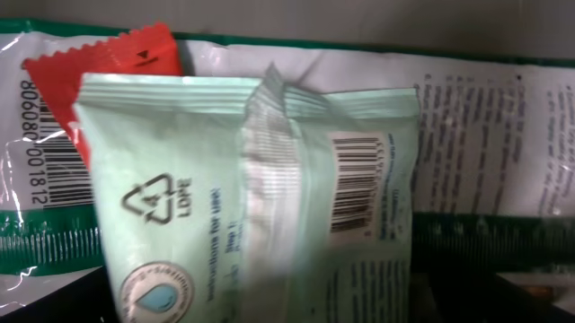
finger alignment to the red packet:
left by 4.2 centimeters, up by 6.4 centimeters
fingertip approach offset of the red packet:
1.7 centimeters
